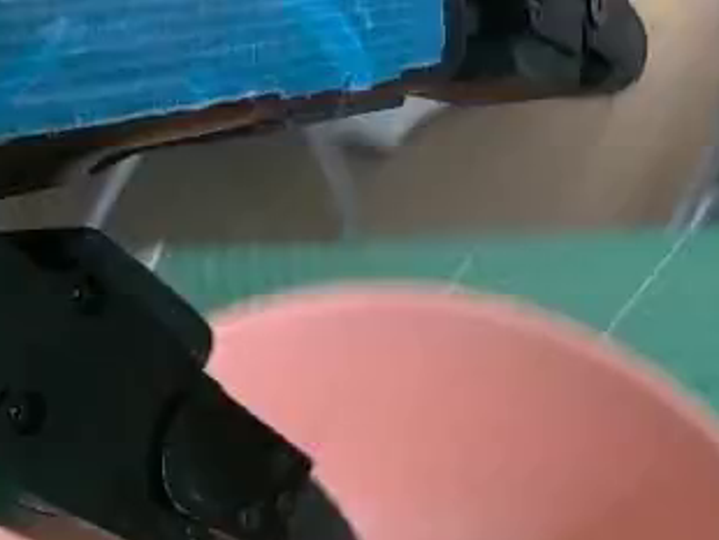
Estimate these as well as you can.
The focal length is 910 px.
Find the distance between the bowl at (638, 499) and the camera. (in m)
~0.263m
Please give distance of point (372, 318) from the bowl at (638, 499). (in m)
~0.095m
What's the range from the camera to point (372, 318), in m?
~0.275m
Say the depth of point (284, 392). (in m)
~0.269m
Taking 0.46m as the threshold, is point (460, 524) beyond it from the camera?
no
Not the pixel distance, the real one: how far is point (335, 221) from point (430, 281), in m?
~0.775m
Quick one: depth of point (265, 395), in m?
~0.266m
I need to know which is nearer the camera, point (432, 341) or point (430, 281).
point (432, 341)
